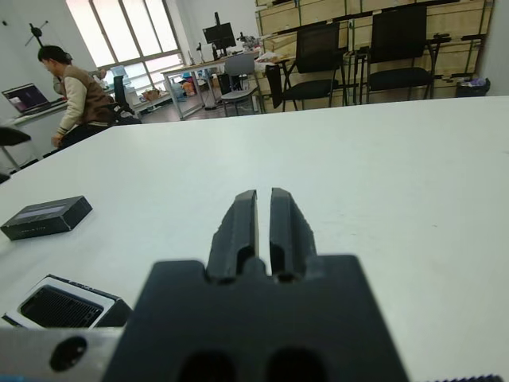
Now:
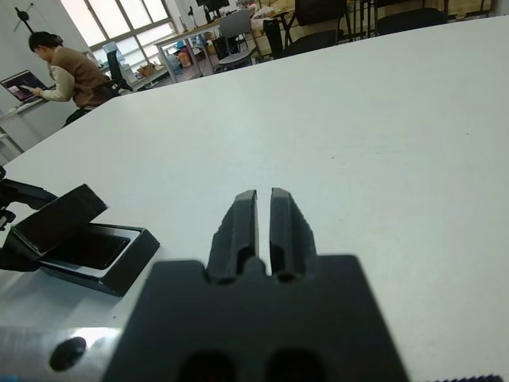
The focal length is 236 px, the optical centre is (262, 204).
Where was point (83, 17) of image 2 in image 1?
[96, 40]
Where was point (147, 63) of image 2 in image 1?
[152, 88]
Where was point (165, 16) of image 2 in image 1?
[175, 47]
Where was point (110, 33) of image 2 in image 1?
[120, 57]
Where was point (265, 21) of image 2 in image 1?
[267, 66]
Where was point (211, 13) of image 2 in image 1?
[218, 50]
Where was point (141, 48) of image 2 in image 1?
[149, 74]
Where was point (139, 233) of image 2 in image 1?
[114, 302]
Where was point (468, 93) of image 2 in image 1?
[443, 178]
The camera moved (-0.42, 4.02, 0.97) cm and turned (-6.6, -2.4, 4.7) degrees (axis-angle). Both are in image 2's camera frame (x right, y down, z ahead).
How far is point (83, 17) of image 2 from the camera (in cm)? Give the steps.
Match in image 1: (96, 40)
Lens distortion: too large to triangulate
Depth ≈ 348.1 cm
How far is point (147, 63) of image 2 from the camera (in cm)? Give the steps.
Match in image 1: (152, 88)
Lens distortion: small
With the camera's turn undone = (152, 88) rotated by (6.6, 2.4, -4.7) degrees = (147, 65)
Disparity in y = 65 - 63 = 2 px, too small to triangulate
Depth ≈ 444.3 cm
